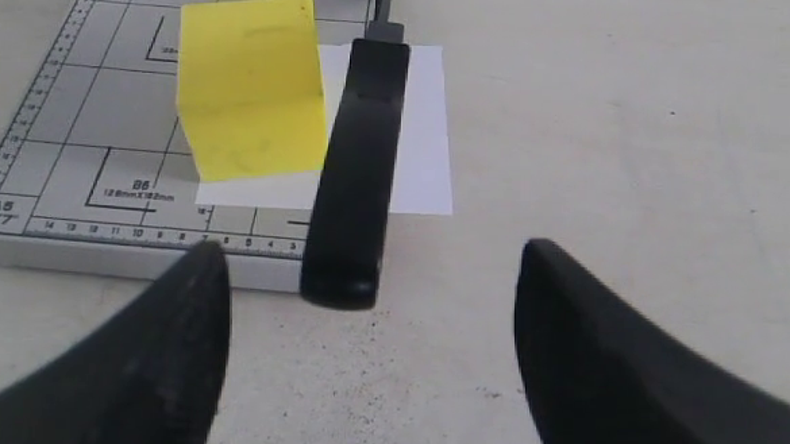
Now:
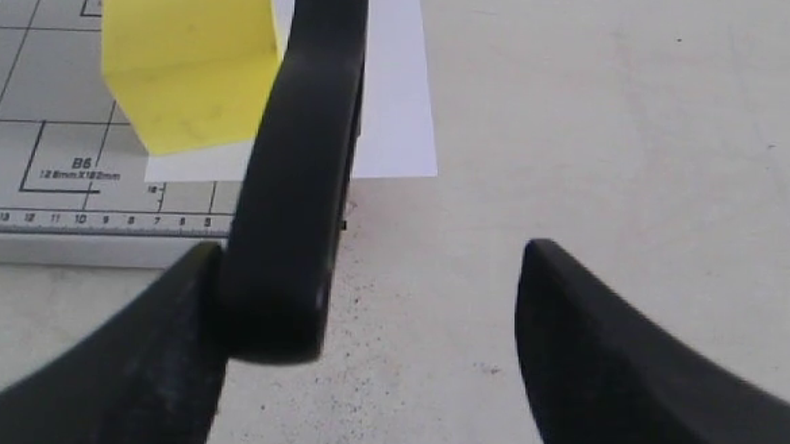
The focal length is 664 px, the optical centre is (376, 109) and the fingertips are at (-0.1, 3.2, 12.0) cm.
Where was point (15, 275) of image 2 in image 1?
[70, 283]
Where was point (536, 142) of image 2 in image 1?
[541, 194]
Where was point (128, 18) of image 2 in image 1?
[200, 61]
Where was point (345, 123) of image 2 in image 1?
[392, 147]
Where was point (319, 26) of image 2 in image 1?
[370, 72]
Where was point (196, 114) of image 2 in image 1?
[247, 146]
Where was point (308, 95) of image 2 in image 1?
[363, 123]
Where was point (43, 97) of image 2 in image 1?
[110, 127]
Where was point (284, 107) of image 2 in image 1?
[345, 132]
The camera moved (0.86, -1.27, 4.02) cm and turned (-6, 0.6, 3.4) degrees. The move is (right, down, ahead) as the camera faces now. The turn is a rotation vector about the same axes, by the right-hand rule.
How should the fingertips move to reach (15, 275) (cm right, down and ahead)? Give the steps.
Match in image 1: (70, 283)
Lens distortion: small
Corrected for the turn = (70, 283) rotated by (6, -0.6, -3.4) degrees = (77, 229)
Parallax in x = 77 − 15 = 62 px
Pixels from centre = 77 − 376 = -299 px
Depth = (focal length × move right − pixels from centre × move ahead) ÷ parallax = (664 × 0.86 − (-299) × 4.02) ÷ 62 = (571.04 − (-1201.98)) ÷ 62 = 1773.02 ÷ 62 = 28.6 cm
Right of the camera ≈ -15.4 cm
Down from the camera ≈ 7.1 cm
From the fingertips = (right, down, depth) − fingertips = (-15.4, 7.1, 28.6) − (-0.1, 3.2, 12.0) = (-15.3, 3.9, 16.6) cm
Would the fingertips close on that exact spot? no
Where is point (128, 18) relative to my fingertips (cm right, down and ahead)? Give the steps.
Match in image 1: (200, 61)
Lens distortion: small
Corrected for the turn = (200, 61) rotated by (6, -0.6, -3.4) degrees = (186, 1)
Parallax in x = 186 − 128 = 58 px
Pixels from centre = 186 − 376 = -190 px
Depth = (focal length × move right − pixels from centre × move ahead) ÷ parallax = (664 × 0.86 − (-190) × 4.02) ÷ 58 = (571.04 − (-763.8)) ÷ 58 = 1334.84 ÷ 58 = 23.0 cm
Right of the camera = (x − centre x) × depth ÷ focal length = (128 − 376) × 23.0 ÷ 664 = -8.6 cm
Down from the camera = (y − centre y) × depth ÷ focal length = (18 − 109) × 23.0 ÷ 664 = -3.2 cm
From the fingertips = (right, down, depth) − fingertips = (-8.6, -3.2, 23.0) − (-0.1, 3.2, 12.0) = (-8.5, -6.4, 11.0) cm
Would the fingertips close on that exact spot? no
